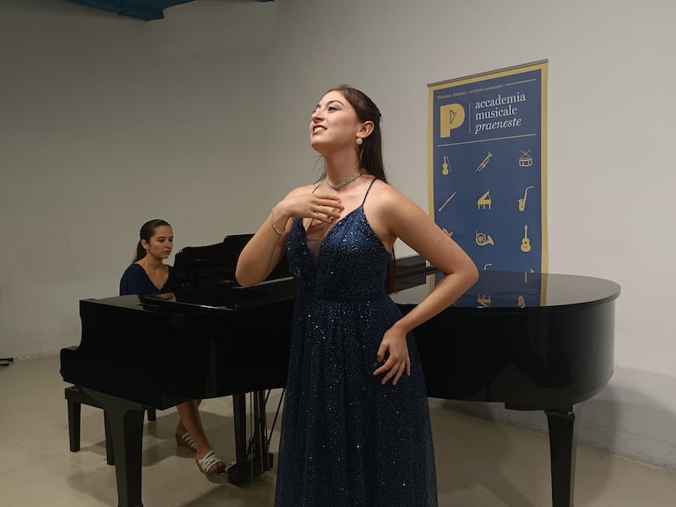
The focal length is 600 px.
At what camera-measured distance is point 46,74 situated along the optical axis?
16.3 feet

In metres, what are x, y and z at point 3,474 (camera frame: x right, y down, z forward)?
(-1.62, 1.08, 2.90)

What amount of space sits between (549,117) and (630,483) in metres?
1.86

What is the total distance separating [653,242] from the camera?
113 inches

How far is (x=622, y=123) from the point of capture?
293cm

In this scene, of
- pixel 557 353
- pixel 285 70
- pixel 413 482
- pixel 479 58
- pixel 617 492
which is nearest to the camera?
pixel 413 482

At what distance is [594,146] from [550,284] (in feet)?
3.07

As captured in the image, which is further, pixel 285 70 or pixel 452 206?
pixel 285 70

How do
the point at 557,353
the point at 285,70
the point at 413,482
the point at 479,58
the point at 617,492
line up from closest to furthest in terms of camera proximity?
the point at 413,482, the point at 557,353, the point at 617,492, the point at 479,58, the point at 285,70

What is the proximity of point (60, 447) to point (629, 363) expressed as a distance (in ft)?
9.95

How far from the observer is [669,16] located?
2.75 meters

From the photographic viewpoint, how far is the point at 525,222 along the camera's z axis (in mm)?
3354

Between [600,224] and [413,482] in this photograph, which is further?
[600,224]

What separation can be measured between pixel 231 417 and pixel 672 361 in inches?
96.6

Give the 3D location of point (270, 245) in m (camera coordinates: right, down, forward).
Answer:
(-0.18, -0.02, 1.61)

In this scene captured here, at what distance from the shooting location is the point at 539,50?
3209mm

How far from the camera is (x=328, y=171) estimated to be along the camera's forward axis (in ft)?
5.33

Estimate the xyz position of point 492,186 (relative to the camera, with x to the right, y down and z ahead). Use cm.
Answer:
(90, -39, 348)

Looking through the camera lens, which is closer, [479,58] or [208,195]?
[479,58]

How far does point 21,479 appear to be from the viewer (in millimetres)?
2852

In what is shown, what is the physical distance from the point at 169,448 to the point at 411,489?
2.02 metres

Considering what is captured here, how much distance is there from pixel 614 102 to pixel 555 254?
837 mm

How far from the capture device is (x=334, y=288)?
5.10 ft
